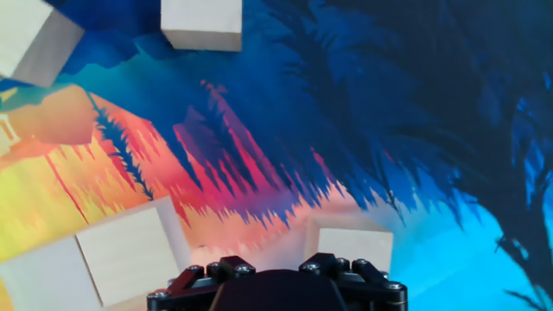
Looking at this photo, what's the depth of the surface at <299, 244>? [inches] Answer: 14.3in
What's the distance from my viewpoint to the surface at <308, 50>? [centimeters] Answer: 35.7cm
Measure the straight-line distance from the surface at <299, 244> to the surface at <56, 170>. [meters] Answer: 0.225m
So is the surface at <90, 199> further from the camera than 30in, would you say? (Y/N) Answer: N
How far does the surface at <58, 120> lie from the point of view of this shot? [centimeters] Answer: 33.9cm
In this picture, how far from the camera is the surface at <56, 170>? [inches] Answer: 13.4in
